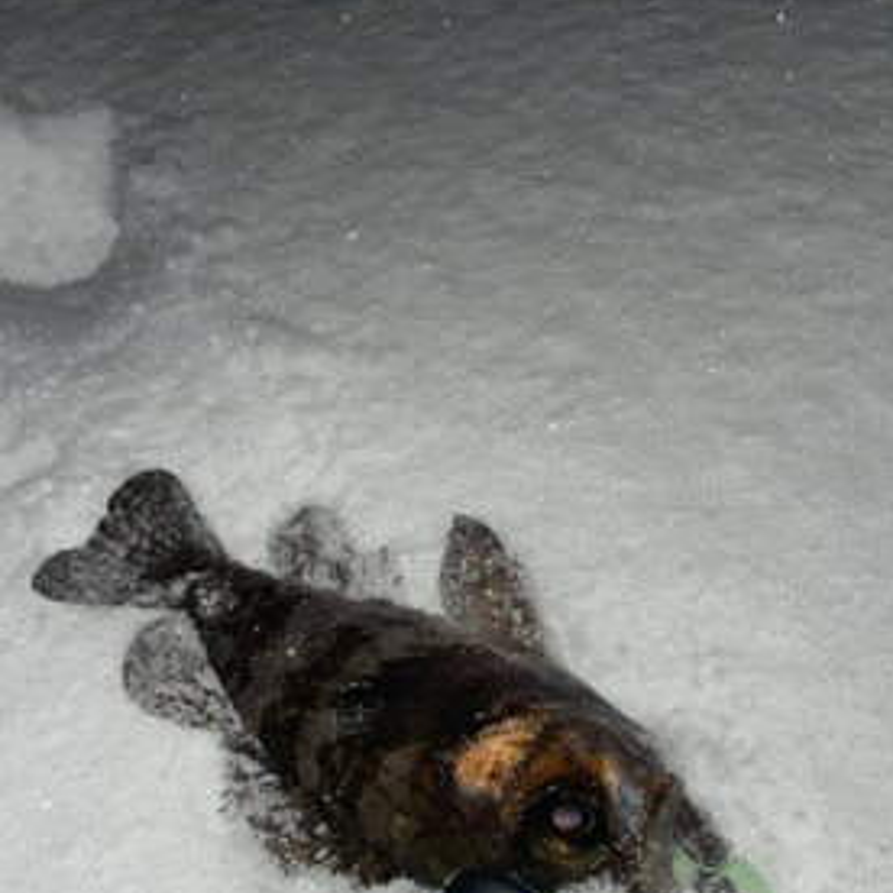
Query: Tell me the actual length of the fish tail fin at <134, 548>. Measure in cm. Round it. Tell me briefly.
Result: The longest visible dimension of the fish tail fin at <134, 548> is 4 cm.
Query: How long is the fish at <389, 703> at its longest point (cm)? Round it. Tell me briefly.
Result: The physical length of the fish at <389, 703> comes to roughly 17 cm.
